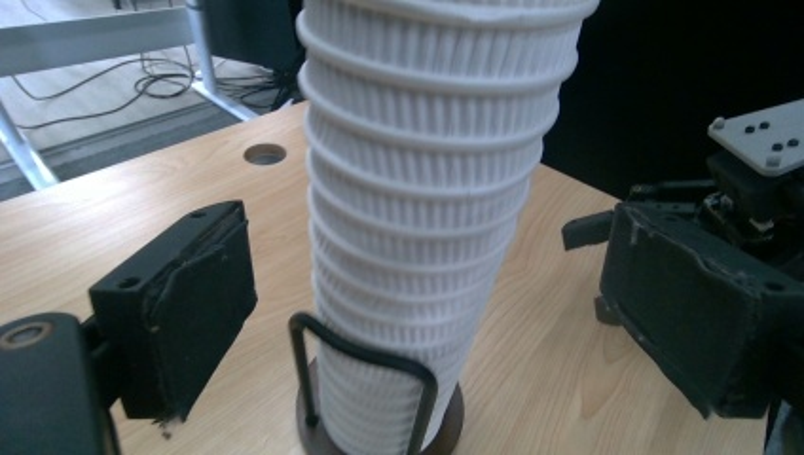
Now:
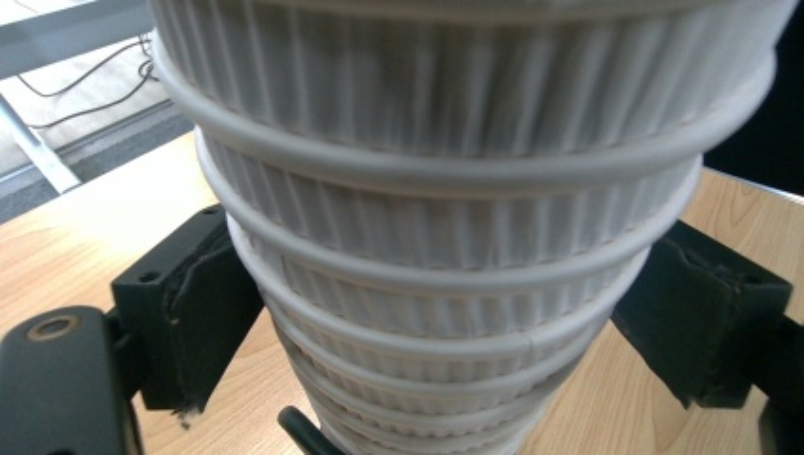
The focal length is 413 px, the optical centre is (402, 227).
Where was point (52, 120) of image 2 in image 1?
[40, 122]
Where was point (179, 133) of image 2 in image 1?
[165, 146]
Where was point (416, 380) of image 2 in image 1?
[407, 228]
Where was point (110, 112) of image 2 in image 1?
[101, 121]
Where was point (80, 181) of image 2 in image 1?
[58, 180]
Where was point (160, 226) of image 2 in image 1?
[167, 210]
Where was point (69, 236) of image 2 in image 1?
[82, 210]
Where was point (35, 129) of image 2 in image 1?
[21, 129]
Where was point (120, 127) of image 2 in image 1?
[109, 136]
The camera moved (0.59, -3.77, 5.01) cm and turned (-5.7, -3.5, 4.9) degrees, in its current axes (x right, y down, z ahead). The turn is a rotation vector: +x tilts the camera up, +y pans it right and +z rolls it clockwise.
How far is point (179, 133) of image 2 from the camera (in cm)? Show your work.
Same point in image 1: (165, 146)
Lens distortion: small
Corrected for the turn = (165, 146) rotated by (5.7, 3.5, -4.9) degrees = (185, 125)
Shift in y = 125 - 133 = -8 px, too small to triangulate
Estimated depth ≈ 157.2 cm
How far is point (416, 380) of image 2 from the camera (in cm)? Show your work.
Same point in image 1: (407, 228)
Lens distortion: small
Corrected for the turn = (407, 228) rotated by (5.7, 3.5, -4.9) degrees = (431, 185)
Shift in y = 185 - 380 = -195 px
Pixels from centre = 185 - 227 = -42 px
Depth = (focal length * move down - pixels from centre * move ahead) / shift = (413 * (-3.77) - (-42) * 5.01) / (-195) = (-1557.01 - (-210.42)) / (-195) = -1346.59 / (-195) = 6.9 cm
